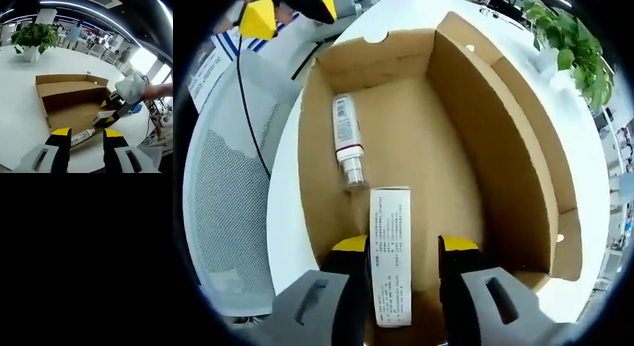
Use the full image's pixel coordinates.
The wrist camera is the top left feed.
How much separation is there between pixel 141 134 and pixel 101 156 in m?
0.338

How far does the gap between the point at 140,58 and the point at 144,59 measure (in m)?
0.310

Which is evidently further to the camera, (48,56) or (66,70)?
(48,56)

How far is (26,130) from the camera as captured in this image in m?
0.152

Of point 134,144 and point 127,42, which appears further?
point 127,42

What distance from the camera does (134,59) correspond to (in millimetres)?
3922

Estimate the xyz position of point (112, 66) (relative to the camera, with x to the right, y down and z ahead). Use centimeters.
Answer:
(43.5, -33.8, 117.7)

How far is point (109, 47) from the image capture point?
3175 mm

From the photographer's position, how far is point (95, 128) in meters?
0.258

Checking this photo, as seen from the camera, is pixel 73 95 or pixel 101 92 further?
pixel 101 92

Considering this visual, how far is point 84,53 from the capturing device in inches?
106.53

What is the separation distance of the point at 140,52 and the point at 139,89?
5.267 m

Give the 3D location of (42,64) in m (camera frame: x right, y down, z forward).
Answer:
(-0.296, -0.156, 0.446)

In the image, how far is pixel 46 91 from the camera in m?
0.216

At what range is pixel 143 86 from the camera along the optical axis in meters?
0.142

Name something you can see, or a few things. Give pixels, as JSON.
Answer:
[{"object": "white table", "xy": [4, 104]}]

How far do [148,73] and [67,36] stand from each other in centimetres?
427.4

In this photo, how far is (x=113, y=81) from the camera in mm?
679
